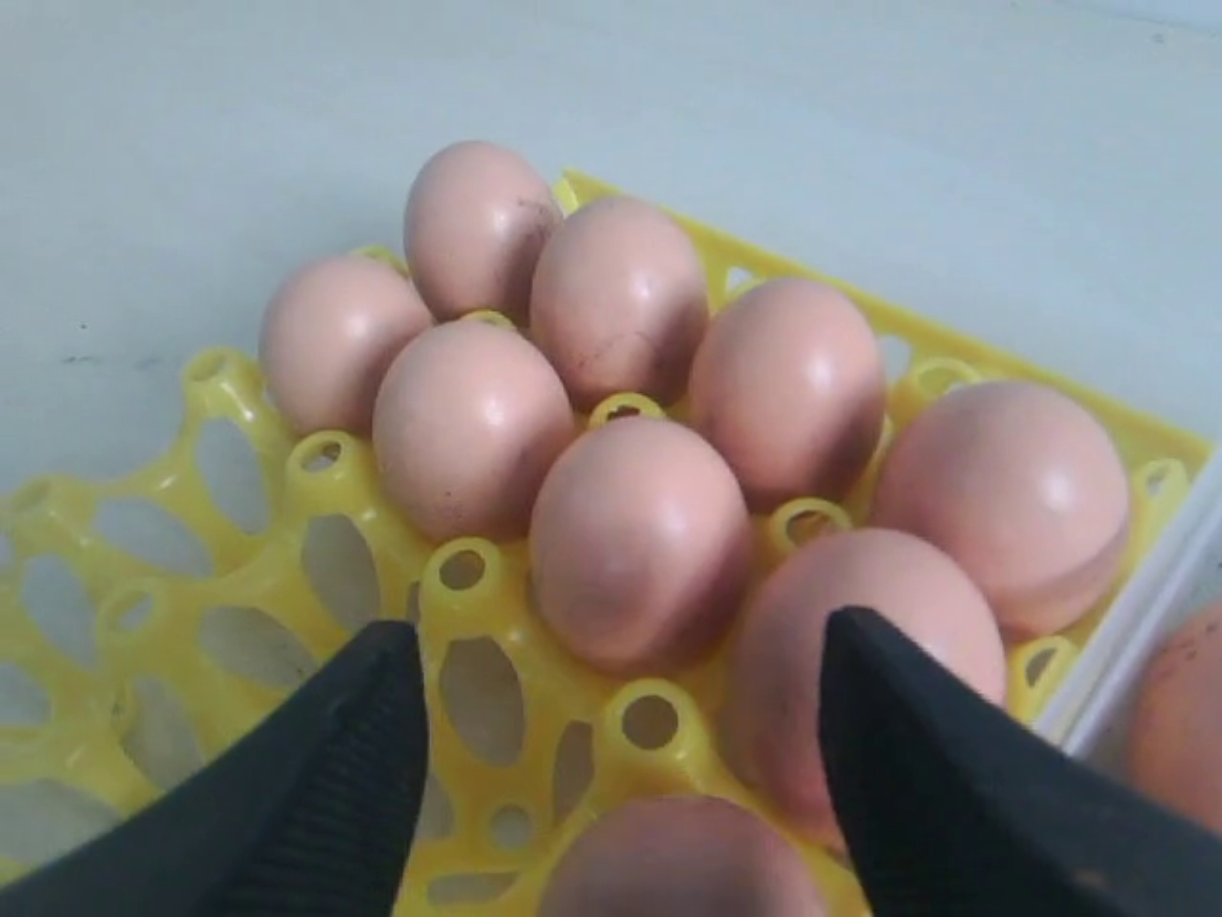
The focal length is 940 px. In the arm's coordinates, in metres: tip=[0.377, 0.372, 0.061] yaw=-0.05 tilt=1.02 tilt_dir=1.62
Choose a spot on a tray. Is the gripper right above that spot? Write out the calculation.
Tray: pixel (480, 575)
Where the gripper would land: (649, 781)
Gap right in the picture: about -0.032 m
Gap up in the picture: about 0.040 m
Picture right, in the arm's axes = (cos(yaw), sin(yaw)) = (cos(-0.05), sin(-0.05)) = (0.999, -0.050)
Picture up, in the arm's axes = (-sin(yaw), cos(yaw)) = (0.050, 0.999)
Move = gap right * picture right + gap up * picture up = -0.032 * (0.999, -0.050) + 0.040 * (0.050, 0.999) = (-0.030, 0.042) m
New position = tip + move = (0.377, 0.372) + (-0.030, 0.042) = (0.347, 0.414) m
Distance to move = sqrt((-0.030)^2 + 0.042^2) = 0.052 m
Lined up (within 0.02 m)? 0.052 >= 0.02, so no
